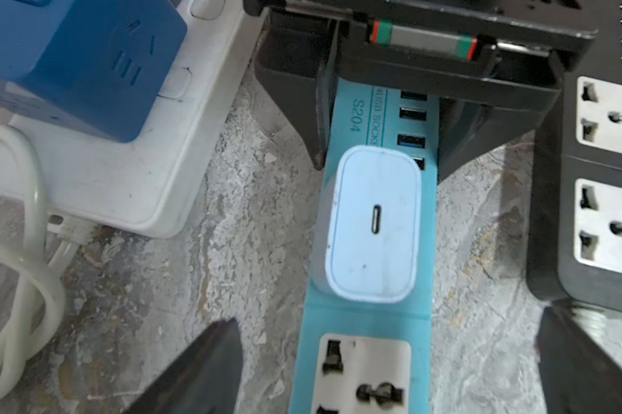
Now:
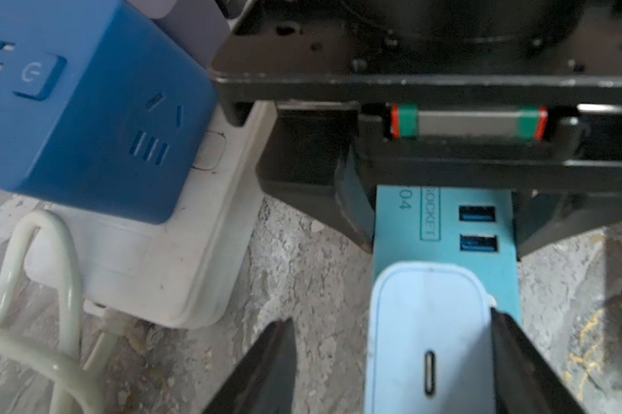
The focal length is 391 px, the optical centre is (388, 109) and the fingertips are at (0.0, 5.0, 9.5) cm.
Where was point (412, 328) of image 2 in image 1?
[365, 189]
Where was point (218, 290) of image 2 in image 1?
[180, 204]
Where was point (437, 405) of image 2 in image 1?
[380, 239]
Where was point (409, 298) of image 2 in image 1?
[366, 168]
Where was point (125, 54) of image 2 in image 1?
out of view
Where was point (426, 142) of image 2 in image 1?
[394, 50]
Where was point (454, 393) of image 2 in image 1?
[393, 233]
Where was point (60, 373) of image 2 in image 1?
[26, 266]
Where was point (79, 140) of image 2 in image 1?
[73, 47]
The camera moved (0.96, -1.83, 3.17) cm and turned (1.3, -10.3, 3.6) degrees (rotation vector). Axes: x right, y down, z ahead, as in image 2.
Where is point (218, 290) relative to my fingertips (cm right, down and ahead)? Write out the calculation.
Same point in image 1: (180, 204)
Lens distortion: small
With the camera's turn undone = (180, 204) rotated by (-1.3, 10.3, -3.6) degrees = (268, 216)
Parallax in y = 216 - 290 = -74 px
Pixels from centre = 216 - 109 = 107 px
Depth = (focal length * move down - pixels from centre * move ahead) / parallax = (391 * (-1.83) - 107 * 3.17) / (-74) = (-715.53 - 339.19) / (-74) = -1054.72 / (-74) = 14.3 cm
Right of the camera: about -6.2 cm
Down from the camera: about 6.2 cm
Offset = (right, down, depth) - fingertips = (-6.2, 6.2, 14.3) - (0.0, 5.0, 9.5) = (-6.2, 1.2, 4.8) cm
Between the fingers? no
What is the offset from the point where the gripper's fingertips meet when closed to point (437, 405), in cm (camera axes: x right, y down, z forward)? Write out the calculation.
Same point in image 1: (380, 239)
Lens distortion: small
With the camera's turn undone = (380, 239) rotated by (-1.3, 10.3, -3.6) degrees = (460, 249)
Parallax in y = 249 - 405 = -156 px
Pixels from centre = 249 - 109 = 140 px
Depth = (focal length * move down - pixels from centre * move ahead) / parallax = (391 * (-1.83) - 140 * 3.17) / (-156) = (-715.53 - 443.8) / (-156) = -1159.33 / (-156) = 7.4 cm
Right of the camera: about 0.9 cm
Down from the camera: about 5.3 cm
Offset = (right, down, depth) - fingertips = (0.9, 5.3, 7.4) - (0.0, 5.0, 9.5) = (0.9, 0.3, -2.1) cm
Between the fingers? yes
